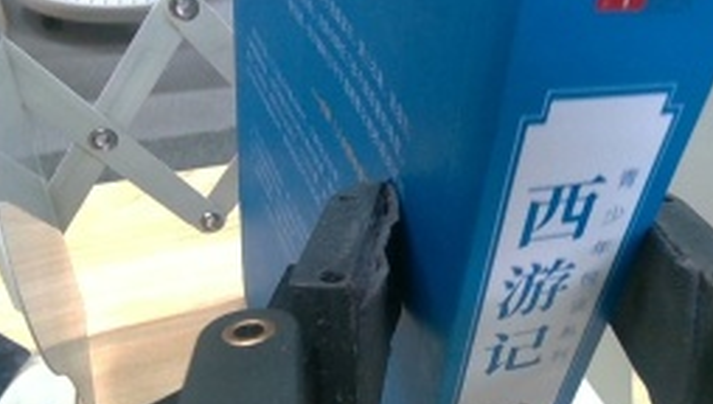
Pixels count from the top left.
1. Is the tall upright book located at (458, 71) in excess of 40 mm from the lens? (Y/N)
Y
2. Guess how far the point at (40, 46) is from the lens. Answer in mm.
1799 mm
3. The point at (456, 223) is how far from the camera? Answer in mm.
66 mm
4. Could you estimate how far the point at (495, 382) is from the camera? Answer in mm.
80 mm
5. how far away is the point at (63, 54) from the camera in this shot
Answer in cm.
177.0 cm
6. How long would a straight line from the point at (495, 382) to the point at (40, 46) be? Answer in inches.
78.1 in
